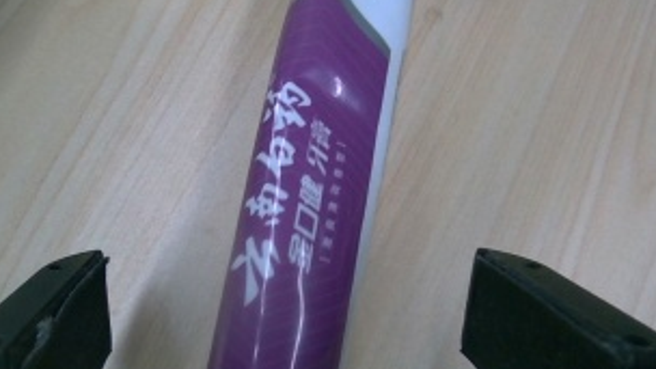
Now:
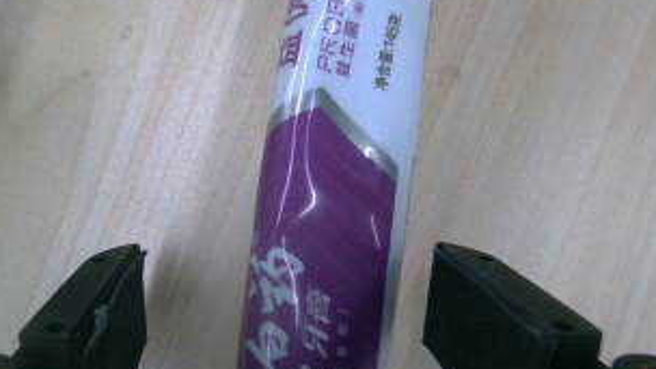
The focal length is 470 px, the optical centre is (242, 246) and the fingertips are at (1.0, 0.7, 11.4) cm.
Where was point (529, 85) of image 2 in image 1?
[497, 28]
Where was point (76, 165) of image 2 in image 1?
[119, 45]
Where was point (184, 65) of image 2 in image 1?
out of view
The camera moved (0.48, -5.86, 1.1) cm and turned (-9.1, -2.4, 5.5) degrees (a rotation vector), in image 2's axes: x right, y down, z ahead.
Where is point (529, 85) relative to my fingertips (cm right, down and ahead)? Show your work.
In image 1: (497, 28)
Lens distortion: small
With the camera's turn undone = (497, 28) rotated by (9.1, 2.4, -5.5) degrees = (522, -107)
Parallax in y = -107 - 85 = -192 px
Pixels from centre = -107 - 246 = -353 px
Depth = (focal length × move down - pixels from centre × move ahead) / parallax = (470 × (-5.86) - (-353) × 1.1) / (-192) = (-2754.2 - (-388.3)) / (-192) = -2365.9 / (-192) = 12.3 cm
Right of the camera = (x - centre x) × depth / focal length = (529 - 242) × 12.3 / 470 = 7.5 cm
Down from the camera = (y - centre y) × depth / focal length = (85 - 246) × 12.3 / 470 = -4.2 cm
Offset = (right, down, depth) - fingertips = (7.5, -4.2, 12.3) - (1.0, 0.7, 11.4) = (6.5, -4.9, 0.9) cm
If I closed now, would that point be between the fingertips? no
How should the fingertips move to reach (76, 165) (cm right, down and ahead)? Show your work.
In image 1: (119, 45)
Lens distortion: small
With the camera's turn undone = (119, 45) rotated by (9.1, 2.4, -5.5) degrees = (107, -34)
Parallax in y = -34 - 165 = -199 px
Pixels from centre = -34 - 246 = -280 px
Depth = (focal length × move down - pixels from centre × move ahead) / parallax = (470 × (-5.86) - (-280) × 1.1) / (-199) = (-2754.2 - (-308)) / (-199) = -2446.2 / (-199) = 12.3 cm
Right of the camera = (x - centre x) × depth / focal length = (76 - 242) × 12.3 / 470 = -4.3 cm
Down from the camera = (y - centre y) × depth / focal length = (165 - 246) × 12.3 / 470 = -2.1 cm
Offset = (right, down, depth) - fingertips = (-4.3, -2.1, 12.3) - (1.0, 0.7, 11.4) = (-5.3, -2.8, 0.9) cm
If I closed now, would that point be between the fingertips? no
